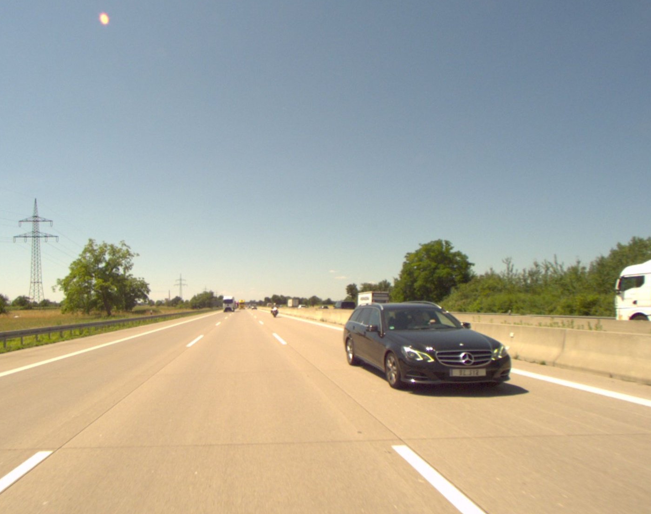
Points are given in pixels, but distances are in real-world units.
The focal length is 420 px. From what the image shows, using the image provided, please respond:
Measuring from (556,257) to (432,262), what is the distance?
2669 centimetres

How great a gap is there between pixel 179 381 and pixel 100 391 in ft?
5.51

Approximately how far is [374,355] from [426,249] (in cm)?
7099

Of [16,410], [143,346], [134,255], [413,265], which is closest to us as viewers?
[16,410]

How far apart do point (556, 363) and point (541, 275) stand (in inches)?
2361

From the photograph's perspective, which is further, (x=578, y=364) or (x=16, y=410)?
(x=578, y=364)

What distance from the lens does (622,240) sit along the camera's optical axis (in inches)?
2226

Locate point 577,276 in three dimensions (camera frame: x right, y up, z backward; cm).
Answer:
(2510, -251, -5022)

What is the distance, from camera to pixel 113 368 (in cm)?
1034

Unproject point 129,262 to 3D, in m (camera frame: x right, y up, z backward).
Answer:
(-31.27, -0.65, -62.45)

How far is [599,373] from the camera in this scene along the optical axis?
910 centimetres

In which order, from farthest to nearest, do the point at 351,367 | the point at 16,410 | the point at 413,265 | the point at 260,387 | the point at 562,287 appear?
the point at 413,265, the point at 562,287, the point at 351,367, the point at 260,387, the point at 16,410

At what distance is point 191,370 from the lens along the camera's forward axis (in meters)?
10.1

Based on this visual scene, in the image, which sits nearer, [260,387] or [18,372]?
[260,387]

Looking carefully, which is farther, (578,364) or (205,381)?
(578,364)

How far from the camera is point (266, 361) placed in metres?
11.7

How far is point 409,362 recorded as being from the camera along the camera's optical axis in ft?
35.5

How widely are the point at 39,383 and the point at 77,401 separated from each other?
2.62 metres

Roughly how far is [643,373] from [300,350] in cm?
887

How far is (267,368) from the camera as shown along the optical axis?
413 inches

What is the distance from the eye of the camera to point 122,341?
61.6ft

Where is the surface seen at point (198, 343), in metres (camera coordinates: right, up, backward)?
(-5.58, -3.70, -17.22)

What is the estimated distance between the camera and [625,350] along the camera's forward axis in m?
8.82
